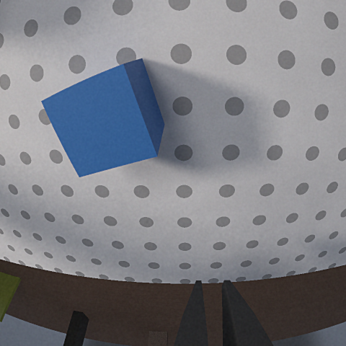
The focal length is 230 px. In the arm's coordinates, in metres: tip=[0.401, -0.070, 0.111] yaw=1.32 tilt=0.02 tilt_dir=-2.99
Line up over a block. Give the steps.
Block: at (107, 119)
Spot straight below the gripper: (204, 206)
Offset right in the picture: about -0.053 m
Offset up in the picture: about 0.081 m
Picture right, in the arm's axes = (cos(yaw), sin(yaw)) = (cos(1.32), sin(1.32)) = (0.248, 0.969)
Picture up, in the arm's axes = (-sin(yaw), cos(yaw)) = (-0.969, 0.248)
Move = offset right * picture right + offset up * picture up = -0.053 * (0.248, 0.969) + 0.081 * (-0.969, 0.248) = (-0.092, -0.031) m
Goal = tip + move = (0.401, -0.070) + (-0.092, -0.031) = (0.309, -0.101) m
Length of the move = sqrt((-0.092)^2 + (-0.031)^2) = 0.097 m
Already lined up (within 0.02 m)? 0.097 >= 0.02, so no
